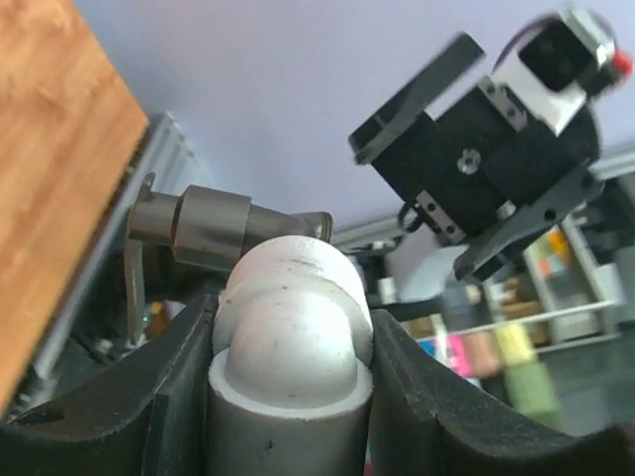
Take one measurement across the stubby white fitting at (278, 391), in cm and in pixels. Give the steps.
Actual span: about 3.0 cm
Endpoints: (211, 389), (370, 395)
Span in the image = sqrt((370 - 211)^2 + (395 - 389)^2) = 159 px
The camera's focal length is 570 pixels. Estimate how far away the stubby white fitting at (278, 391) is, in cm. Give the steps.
Distance from the camera = focal length * actual span / span in the image = 570 * 3.0 / 159 = 10.8 cm
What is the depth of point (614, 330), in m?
4.227
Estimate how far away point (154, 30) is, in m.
0.742
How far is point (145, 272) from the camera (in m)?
0.563
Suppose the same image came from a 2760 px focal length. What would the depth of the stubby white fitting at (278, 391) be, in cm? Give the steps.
Distance from the camera = focal length * actual span / span in the image = 2760 * 3.0 / 159 = 52.1 cm
